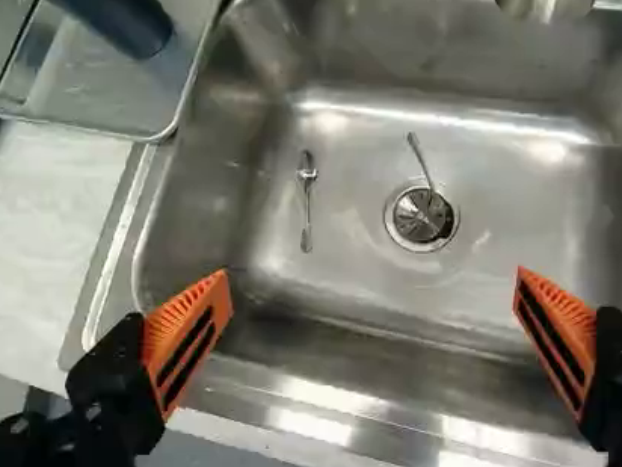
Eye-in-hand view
Give the depth of the spot at pixel [130, 133] relative to the camera. Report lengths in inches. Roughly is fine. Answer: 16
Depth to the steel sink at [370, 183], please. Report lengths in inches. Roughly is fine. Answer: 22
I'd like the distance from the camera to the metal tray at [112, 91]. Report lengths in inches. Roughly is fine. Answer: 17
Of the two, the spot at pixel [613, 239] and the spot at pixel [298, 162], which one is farther back? Answer: spot at pixel [298, 162]
The spot at pixel [364, 162] is how far from the camera (inches)? Roughly is fine. Answer: 22
